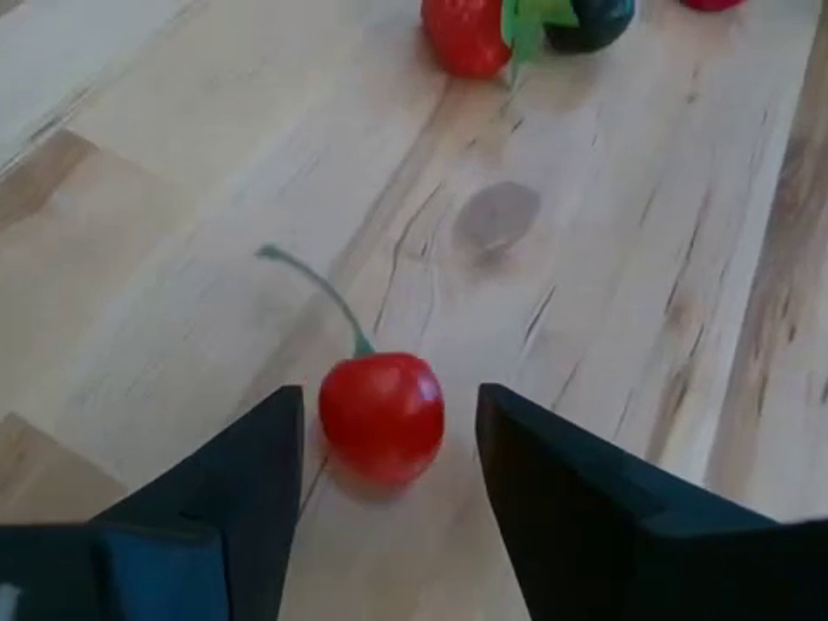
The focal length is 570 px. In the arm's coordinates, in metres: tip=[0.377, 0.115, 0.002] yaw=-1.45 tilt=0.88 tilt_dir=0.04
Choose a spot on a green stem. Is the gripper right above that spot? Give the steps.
Green stem: pixel (359, 338)
Spot straight below the gripper: (397, 410)
Offset right in the image ≈ -0.006 m
Offset up in the image ≈ 0.019 m
Image right, in the arm's axes = (cos(yaw), sin(yaw)) = (cos(-1.45), sin(-1.45)) = (0.121, -0.993)
Image up, in the arm's axes = (-sin(yaw), cos(yaw)) = (0.993, 0.121)
Move = offset right × image right + offset up × image up = -0.006 × (0.121, -0.993) + 0.019 × (0.993, 0.121) = (0.018, 0.008) m
Goal = tip + move = (0.377, 0.115) + (0.018, 0.008) = (0.395, 0.123) m
Distance to move = √(0.018² + 0.008²) = 0.01970 m
Lined up (within 0.02 m)? 0.01970 < 0.02, so yes
